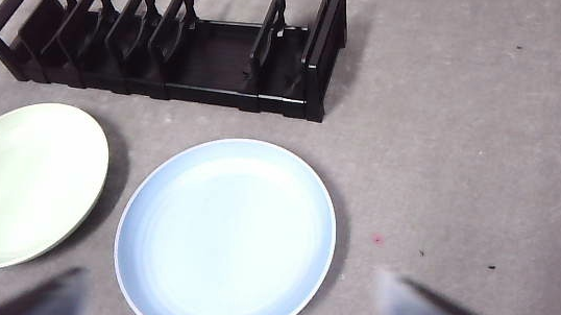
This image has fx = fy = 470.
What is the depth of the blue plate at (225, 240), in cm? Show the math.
Actual span: about 20.3 cm
Opposite edges: (115, 243), (335, 243)
Apparent span = 335 - 115 = 220 px
Depth = focal length * actual span / apparent span = 470 * 20.3 / 220 = 43.4 cm
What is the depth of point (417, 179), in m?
0.43
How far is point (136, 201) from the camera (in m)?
0.46
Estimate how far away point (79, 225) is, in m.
0.48
